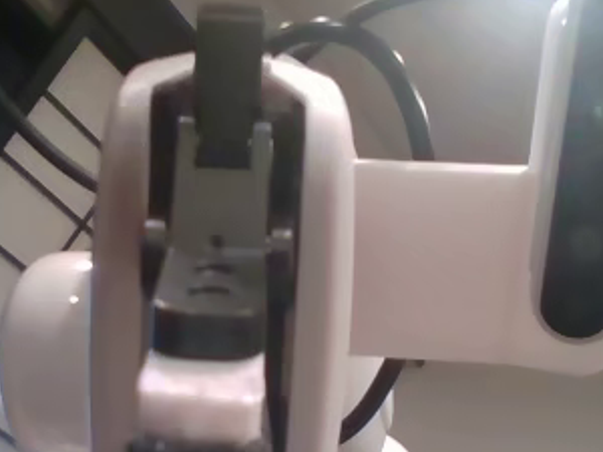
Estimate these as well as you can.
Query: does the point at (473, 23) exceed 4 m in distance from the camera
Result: No.
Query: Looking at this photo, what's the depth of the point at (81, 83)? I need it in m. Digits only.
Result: 2.83
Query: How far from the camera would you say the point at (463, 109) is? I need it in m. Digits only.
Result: 2.85
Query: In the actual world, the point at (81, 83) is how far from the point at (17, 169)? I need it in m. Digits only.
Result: 0.26
